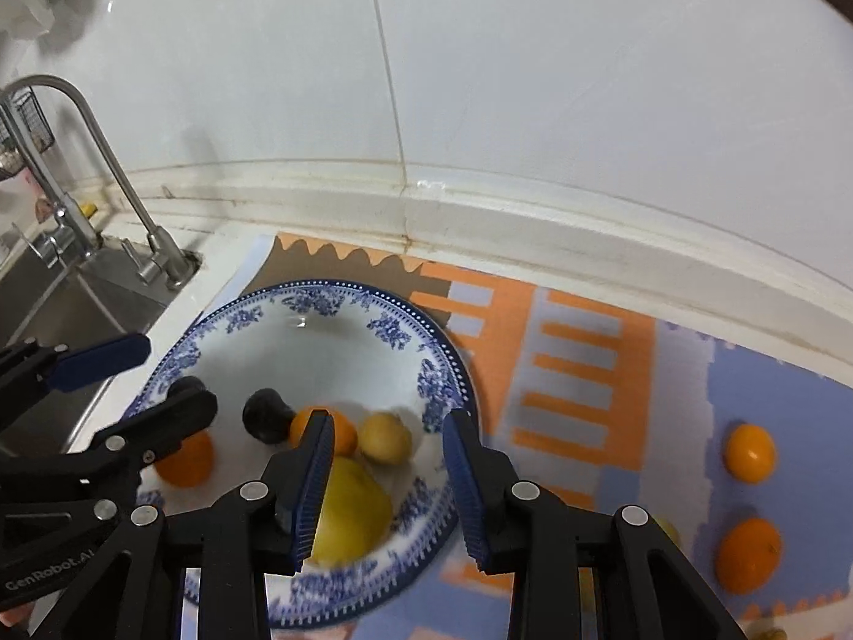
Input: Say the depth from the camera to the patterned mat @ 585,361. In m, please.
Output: 0.200 m
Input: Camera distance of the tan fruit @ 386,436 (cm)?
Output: 16.9 cm
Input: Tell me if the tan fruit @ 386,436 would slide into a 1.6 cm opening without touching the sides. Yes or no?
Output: no
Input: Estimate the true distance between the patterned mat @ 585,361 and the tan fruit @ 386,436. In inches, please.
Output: 4.9 in
